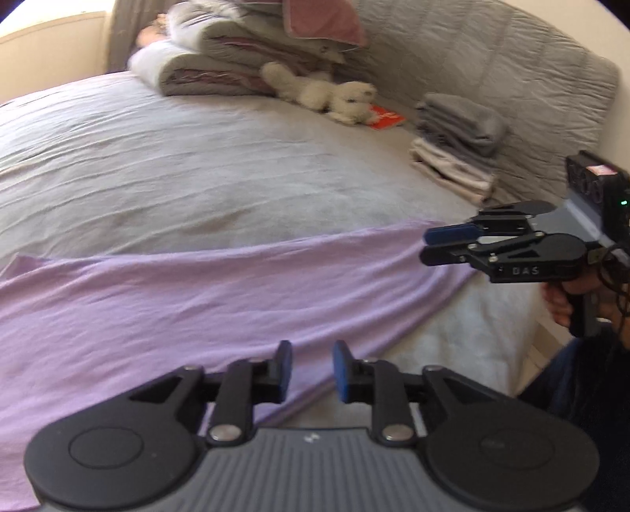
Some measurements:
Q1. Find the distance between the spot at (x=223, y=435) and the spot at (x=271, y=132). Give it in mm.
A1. 544 mm.

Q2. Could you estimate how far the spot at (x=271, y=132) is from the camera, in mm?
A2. 504 mm.

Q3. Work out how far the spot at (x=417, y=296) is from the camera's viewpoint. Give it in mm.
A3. 251 mm.

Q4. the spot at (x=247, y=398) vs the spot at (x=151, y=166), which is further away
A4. The spot at (x=151, y=166).

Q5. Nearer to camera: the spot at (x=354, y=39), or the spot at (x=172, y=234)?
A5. The spot at (x=172, y=234).

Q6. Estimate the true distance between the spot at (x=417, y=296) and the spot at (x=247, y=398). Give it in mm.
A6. 208 mm.

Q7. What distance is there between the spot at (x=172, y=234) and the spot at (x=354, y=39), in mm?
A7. 835 mm.

